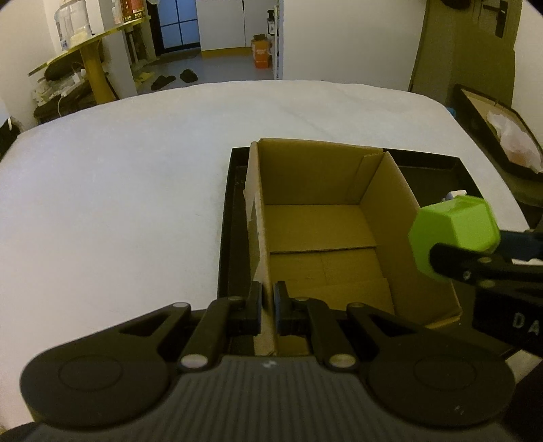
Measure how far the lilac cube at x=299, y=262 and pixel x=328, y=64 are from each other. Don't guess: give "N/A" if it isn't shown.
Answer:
N/A
How far from the white table at x=119, y=186 is pixel x=256, y=191? Don't guess: give "N/A" if it isn't shown.
Answer:
11.9 inches
Do you think pixel x=380, y=128 or pixel x=116, y=62 is closer to the camera?
Answer:
pixel x=380, y=128
So how far away from us is pixel x=183, y=122 in this picture?
Answer:
19.2 inches
